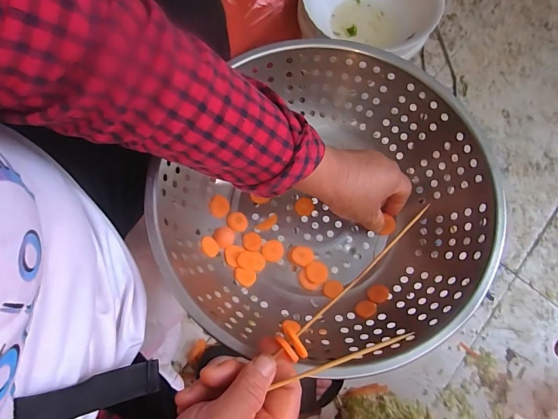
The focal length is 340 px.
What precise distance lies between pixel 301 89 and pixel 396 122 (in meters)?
0.121

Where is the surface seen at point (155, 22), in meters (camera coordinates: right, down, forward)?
(-0.075, -0.113, 0.207)

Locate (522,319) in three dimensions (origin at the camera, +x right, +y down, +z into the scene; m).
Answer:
(0.475, 0.216, 0.672)

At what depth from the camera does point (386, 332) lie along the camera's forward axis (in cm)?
33.1

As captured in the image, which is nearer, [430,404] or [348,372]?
[348,372]

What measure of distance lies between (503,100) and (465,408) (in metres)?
0.681

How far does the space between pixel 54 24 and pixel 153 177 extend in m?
0.165

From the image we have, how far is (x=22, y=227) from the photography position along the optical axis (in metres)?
0.163

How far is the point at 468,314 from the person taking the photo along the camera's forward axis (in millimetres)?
291

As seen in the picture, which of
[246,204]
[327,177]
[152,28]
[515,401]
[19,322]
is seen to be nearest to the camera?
[19,322]

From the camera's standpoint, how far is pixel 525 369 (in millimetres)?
639

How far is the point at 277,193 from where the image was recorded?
317 mm

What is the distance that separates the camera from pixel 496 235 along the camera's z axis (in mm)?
313

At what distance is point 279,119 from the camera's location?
11.00 inches

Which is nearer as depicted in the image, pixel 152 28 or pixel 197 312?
pixel 152 28

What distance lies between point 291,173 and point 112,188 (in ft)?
1.000

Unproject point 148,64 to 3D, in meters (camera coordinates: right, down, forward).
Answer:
(-0.078, -0.087, 0.206)

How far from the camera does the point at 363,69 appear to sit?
0.393 meters

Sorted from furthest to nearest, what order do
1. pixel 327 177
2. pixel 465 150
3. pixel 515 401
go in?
1. pixel 515 401
2. pixel 465 150
3. pixel 327 177

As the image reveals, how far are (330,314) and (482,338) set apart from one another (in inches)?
18.32

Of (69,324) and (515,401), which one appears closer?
(69,324)

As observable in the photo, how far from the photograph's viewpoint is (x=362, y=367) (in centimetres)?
28.1

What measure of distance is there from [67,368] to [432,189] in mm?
381
